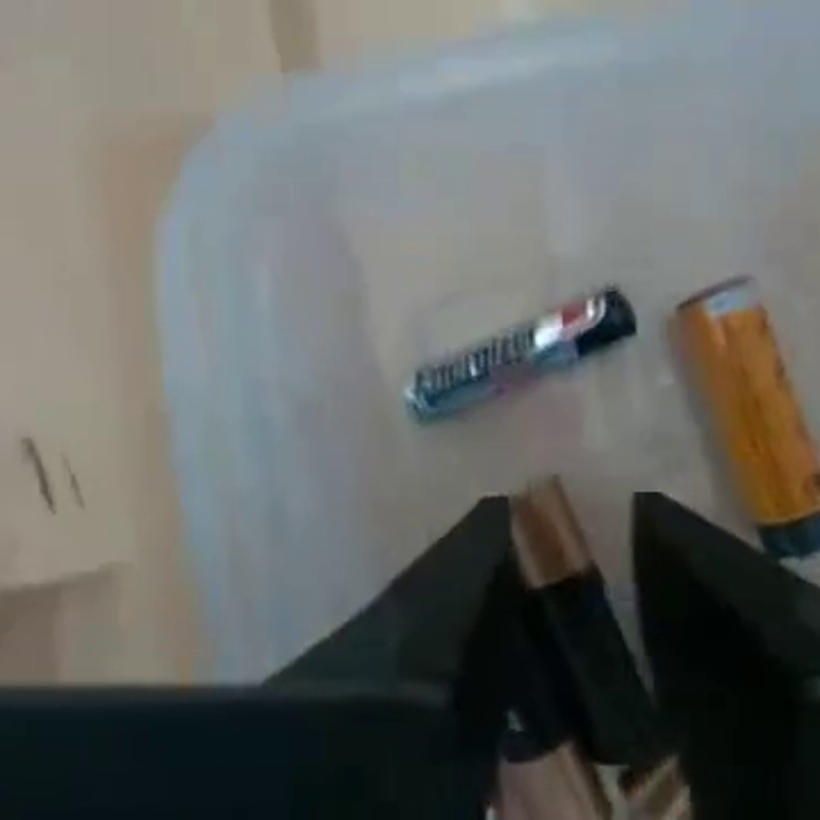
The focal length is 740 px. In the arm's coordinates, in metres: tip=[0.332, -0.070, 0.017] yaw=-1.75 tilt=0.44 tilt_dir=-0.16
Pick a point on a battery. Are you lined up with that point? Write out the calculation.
Battery: pixel (568, 597)
Spot straight below the gripper: (574, 531)
Offset right in the image ≈ -0.001 m
Offset up in the image ≈ -0.010 m
Image right, in the arm's axes = (cos(yaw), sin(yaw)) = (cos(-1.75), sin(-1.75)) = (-0.178, -0.984)
Image up, in the arm's axes = (-sin(yaw), cos(yaw)) = (0.984, -0.178)
Move = offset right * image right + offset up * image up = -0.001 * (-0.178, -0.984) + (-0.010) * (0.984, -0.178) = (-0.010, 0.003) m
Target = tip + move = (0.332, -0.070) + (-0.010, 0.003) = (0.322, -0.067) m
Distance to move = sqrt((-0.010)^2 + 0.003^2) = 0.010 m
Lined up (within 0.02 m)? 0.010 < 0.02, so yes
